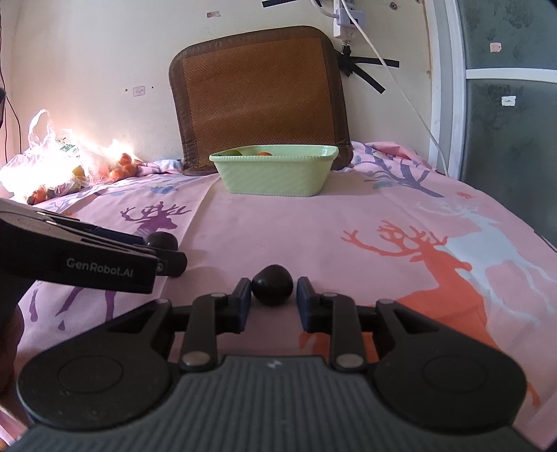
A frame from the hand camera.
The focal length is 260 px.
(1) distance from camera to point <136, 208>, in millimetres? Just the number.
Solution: 315
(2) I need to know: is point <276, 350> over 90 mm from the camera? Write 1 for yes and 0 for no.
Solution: 1
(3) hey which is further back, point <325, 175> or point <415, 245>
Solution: point <325, 175>
